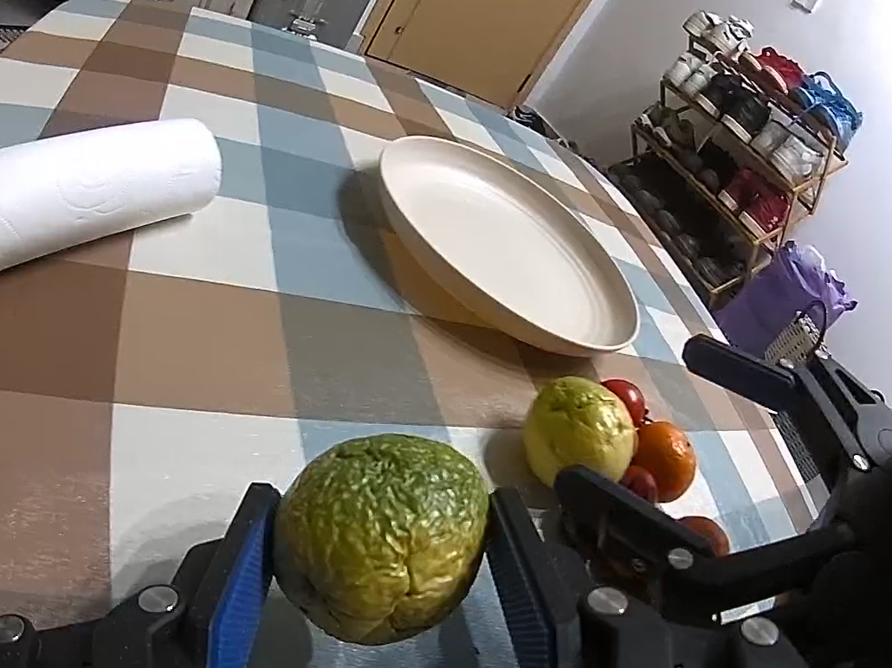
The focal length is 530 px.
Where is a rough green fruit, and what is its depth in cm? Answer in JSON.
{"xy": [379, 524], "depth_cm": 9.7}
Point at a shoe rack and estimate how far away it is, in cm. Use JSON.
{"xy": [716, 285], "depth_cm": 139.4}
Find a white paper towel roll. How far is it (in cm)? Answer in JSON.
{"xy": [4, 208], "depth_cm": 14.0}
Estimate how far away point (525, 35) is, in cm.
212.0
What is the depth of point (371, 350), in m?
0.23
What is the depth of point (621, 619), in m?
0.07
